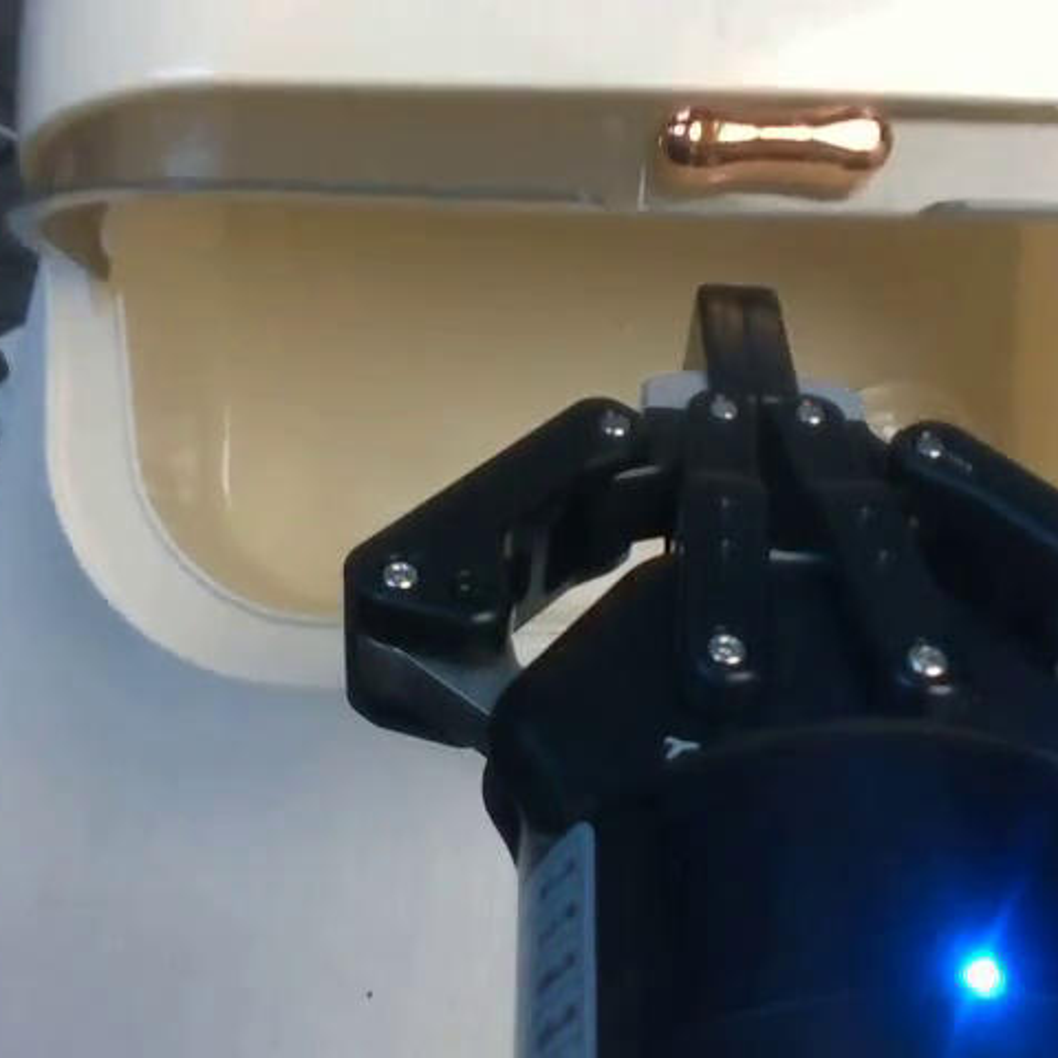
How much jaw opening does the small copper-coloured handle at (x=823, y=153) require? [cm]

about 1.5 cm

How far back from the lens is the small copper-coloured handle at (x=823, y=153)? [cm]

about 25.9 cm

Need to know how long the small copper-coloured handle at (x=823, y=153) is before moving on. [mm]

about 44 mm

